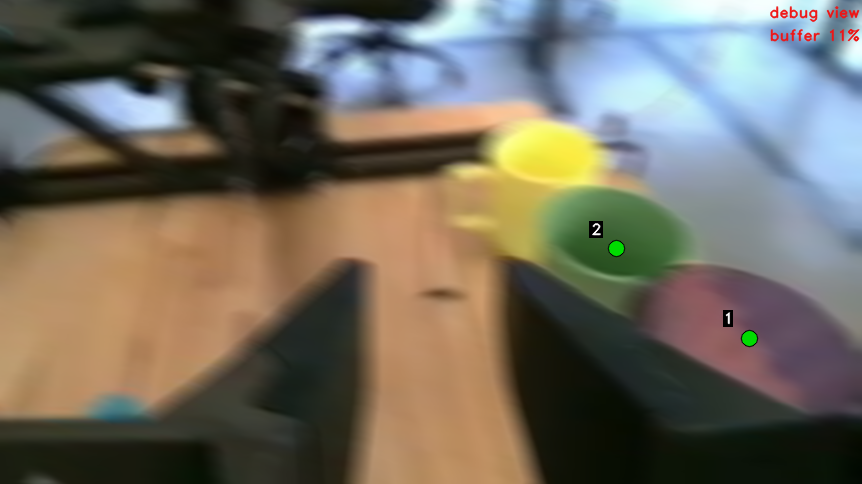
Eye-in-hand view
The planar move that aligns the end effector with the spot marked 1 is 6.1 inches to the right and 4.5 inches down.
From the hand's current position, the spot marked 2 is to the right.
